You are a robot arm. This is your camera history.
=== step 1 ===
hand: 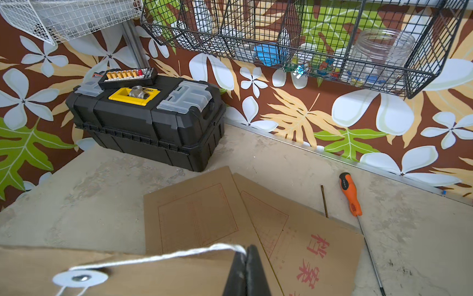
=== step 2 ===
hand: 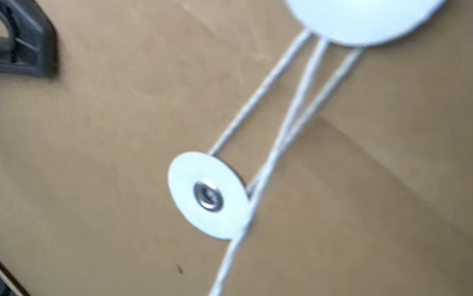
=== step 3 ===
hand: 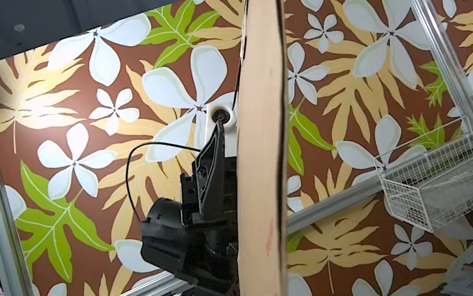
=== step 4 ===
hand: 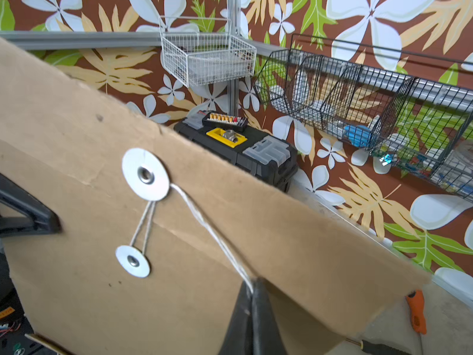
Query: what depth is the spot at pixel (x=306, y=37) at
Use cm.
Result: 55.1cm
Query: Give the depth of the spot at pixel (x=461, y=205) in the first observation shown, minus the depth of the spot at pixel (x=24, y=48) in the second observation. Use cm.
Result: 33.2cm
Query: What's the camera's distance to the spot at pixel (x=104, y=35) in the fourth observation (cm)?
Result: 52.8cm
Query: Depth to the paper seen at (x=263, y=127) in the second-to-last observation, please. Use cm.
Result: 10.9cm
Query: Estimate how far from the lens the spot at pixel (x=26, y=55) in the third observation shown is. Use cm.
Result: 80.3cm
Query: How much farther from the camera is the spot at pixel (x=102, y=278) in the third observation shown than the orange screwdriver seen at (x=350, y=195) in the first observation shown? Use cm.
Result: 32.0cm
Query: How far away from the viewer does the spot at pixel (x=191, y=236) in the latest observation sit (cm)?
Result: 9.8cm
